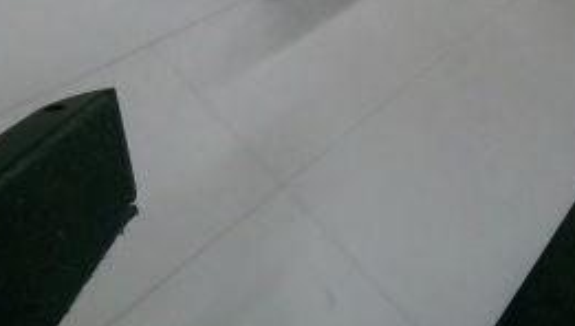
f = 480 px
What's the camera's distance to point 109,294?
17.6 cm
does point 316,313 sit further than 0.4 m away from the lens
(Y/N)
N
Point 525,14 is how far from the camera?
31.4 cm
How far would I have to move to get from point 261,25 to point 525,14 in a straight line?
19.2 cm
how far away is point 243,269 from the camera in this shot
19.0 cm
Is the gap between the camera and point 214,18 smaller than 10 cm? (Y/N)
N
